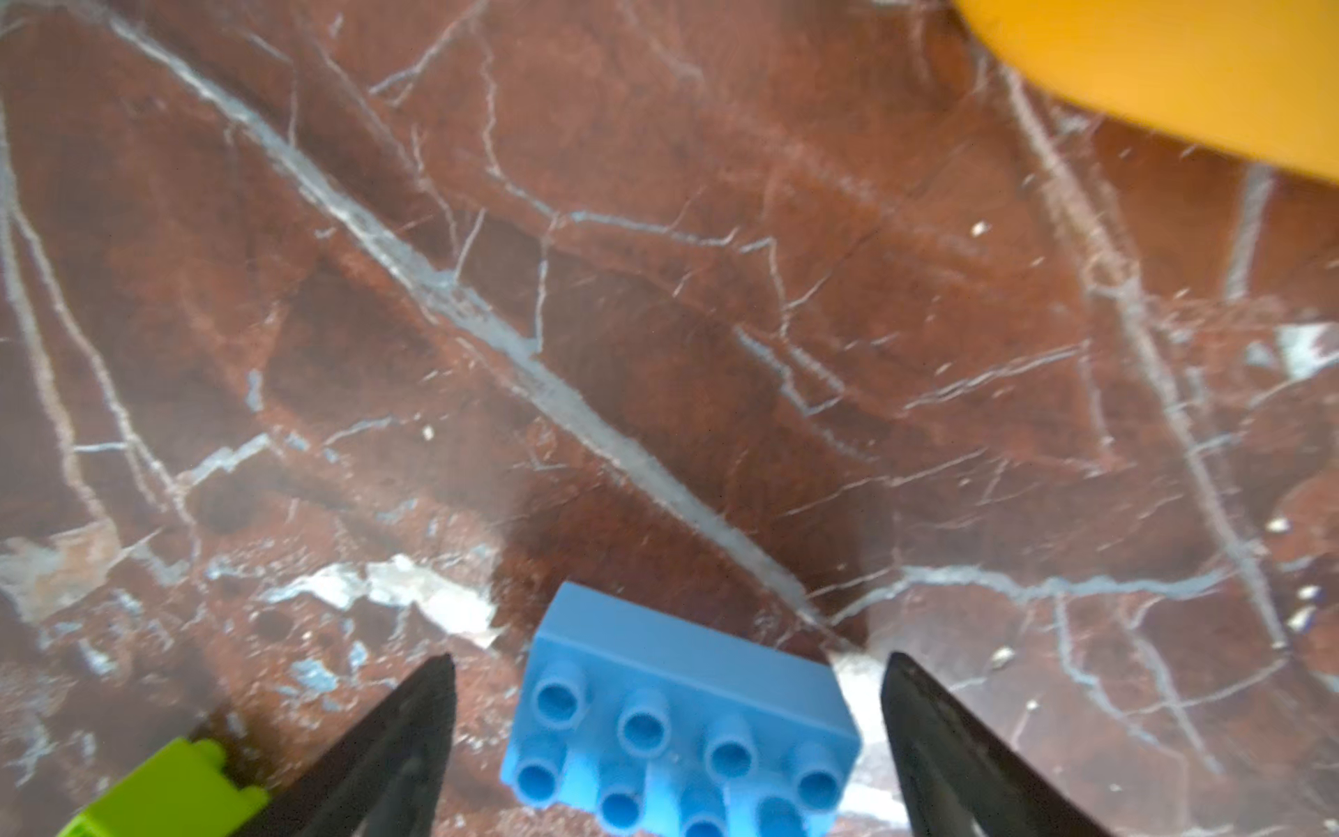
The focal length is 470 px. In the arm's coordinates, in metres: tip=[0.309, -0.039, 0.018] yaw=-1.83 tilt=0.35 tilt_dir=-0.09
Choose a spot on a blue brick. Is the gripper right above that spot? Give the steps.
Blue brick: at (681, 730)
Where the gripper would land: (663, 688)
Error right in the image ≈ 0.004 m
Error up in the image ≈ -0.002 m
Image right, in the arm's axes = (cos(yaw), sin(yaw)) = (cos(-1.83), sin(-1.83)) = (-0.256, -0.967)
Image up, in the arm's axes = (-sin(yaw), cos(yaw)) = (0.967, -0.256)
Move = error right × image right + error up × image up = 0.004 × (-0.256, -0.967) + (-0.002) × (0.967, -0.256) = (-0.003, -0.003) m
New position = tip + move = (0.309, -0.039) + (-0.003, -0.003) = (0.306, -0.042) m
Length of the move = √((-0.003)² + (-0.003)²) = 0.004 m
Lined up (within 0.02 m)? 0.004 < 0.02, so yes
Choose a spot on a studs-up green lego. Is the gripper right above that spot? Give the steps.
Studs-up green lego: at (174, 797)
Where the gripper would land: (663, 688)
Error right in the image ≈ -0.109 m
Error up in the image ≈ -0.029 m
Image right, in the arm's axes = (cos(yaw), sin(yaw)) = (cos(-1.83), sin(-1.83)) = (-0.256, -0.967)
Image up, in the arm's axes = (-sin(yaw), cos(yaw)) = (0.967, -0.256)
Move = error right × image right + error up × image up = -0.109 × (-0.256, -0.967) + (-0.029) × (0.967, -0.256) = (0.000, 0.113) m
New position = tip + move = (0.309, -0.039) + (0.000, 0.113) = (0.309, 0.074) m
Length of the move = √(0.000² + 0.113²) = 0.113 m
Lined up (within 0.02 m)? 0.113 ≥ 0.02, so no
